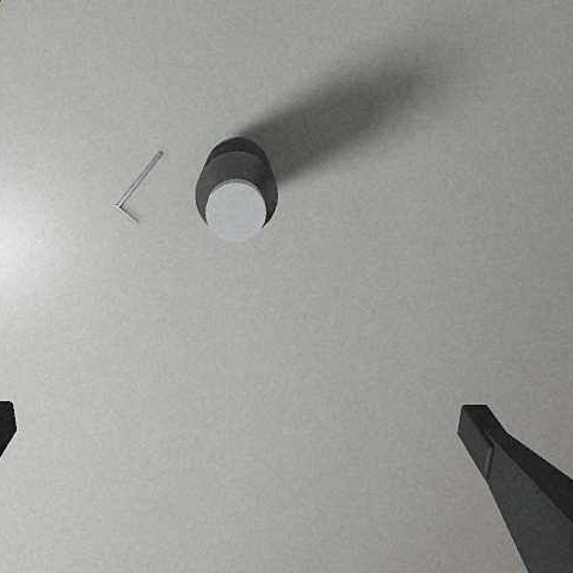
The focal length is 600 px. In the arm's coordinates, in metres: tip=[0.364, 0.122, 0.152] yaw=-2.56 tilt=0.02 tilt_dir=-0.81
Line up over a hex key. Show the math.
Hex key: pixel (134, 186)
Spot straight below the gripper: (239, 239)
Error right in the picture ≈ -0.077 m
Error up in the picture ≈ 0.001 m
Picture right, in the arm's axes = (cos(yaw), sin(yaw)) = (cos(-2.56), sin(-2.56)) = (-0.836, -0.549)
Picture up, in the arm's axes = (-sin(yaw), cos(yaw)) = (0.549, -0.836)
Move = error right · picture right + error up · picture up = -0.077 · (-0.836, -0.549) + 0.001 · (0.549, -0.836) = (0.065, 0.041) m
Goal = tip + move = (0.364, 0.122) + (0.065, 0.041) = (0.429, 0.163) m
Length of the move = √(0.065² + 0.041²) = 0.077 m
Lined up before moving (within 0.02 m)? 0.077 ≥ 0.02, so no
